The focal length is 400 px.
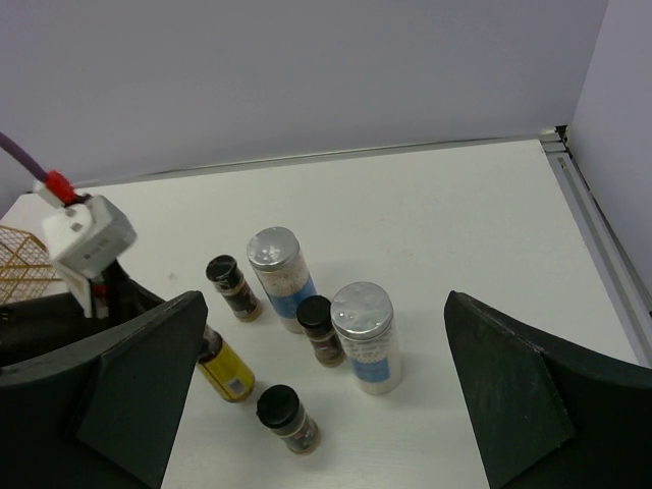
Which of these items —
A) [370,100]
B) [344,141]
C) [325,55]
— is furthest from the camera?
[344,141]

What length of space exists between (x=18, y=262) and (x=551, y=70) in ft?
3.28

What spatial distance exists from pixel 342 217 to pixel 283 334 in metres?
0.22

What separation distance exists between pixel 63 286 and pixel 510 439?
76.4 centimetres

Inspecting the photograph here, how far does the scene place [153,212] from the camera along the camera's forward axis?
2.521 ft

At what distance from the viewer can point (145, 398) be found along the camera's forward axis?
103mm

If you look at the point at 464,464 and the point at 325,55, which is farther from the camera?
the point at 325,55

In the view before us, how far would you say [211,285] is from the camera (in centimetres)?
61.9

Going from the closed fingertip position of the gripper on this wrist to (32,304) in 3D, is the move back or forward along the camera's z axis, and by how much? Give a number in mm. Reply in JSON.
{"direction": "forward", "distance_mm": 130}

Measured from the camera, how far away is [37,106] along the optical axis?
2.526 ft

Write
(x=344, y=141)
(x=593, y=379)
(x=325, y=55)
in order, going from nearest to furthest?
(x=593, y=379) < (x=325, y=55) < (x=344, y=141)

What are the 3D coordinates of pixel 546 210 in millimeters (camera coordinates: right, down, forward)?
(330, -48, 587)

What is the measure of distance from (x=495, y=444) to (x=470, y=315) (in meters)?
0.04

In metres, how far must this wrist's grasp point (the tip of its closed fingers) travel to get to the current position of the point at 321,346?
0.32

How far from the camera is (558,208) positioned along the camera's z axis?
58.5cm

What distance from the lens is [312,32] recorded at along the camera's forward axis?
0.63 metres

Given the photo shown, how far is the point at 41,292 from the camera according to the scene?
68.2 cm

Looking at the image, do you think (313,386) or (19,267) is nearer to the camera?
(313,386)

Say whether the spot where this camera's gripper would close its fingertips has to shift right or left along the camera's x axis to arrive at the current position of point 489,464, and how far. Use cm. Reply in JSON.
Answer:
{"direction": "right", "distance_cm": 4.5}

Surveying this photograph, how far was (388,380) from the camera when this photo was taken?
43.5 centimetres

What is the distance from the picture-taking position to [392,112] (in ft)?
2.39

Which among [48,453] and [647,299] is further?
[647,299]

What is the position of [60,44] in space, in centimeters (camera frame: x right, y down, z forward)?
(-44.3, -33.6, 67.1)

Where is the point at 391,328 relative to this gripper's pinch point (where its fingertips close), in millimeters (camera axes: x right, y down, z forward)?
(64, 59, 224)

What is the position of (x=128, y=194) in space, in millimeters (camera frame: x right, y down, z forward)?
(-401, -101, 827)

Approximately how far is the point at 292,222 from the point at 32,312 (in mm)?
437

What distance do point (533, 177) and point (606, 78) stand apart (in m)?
0.17
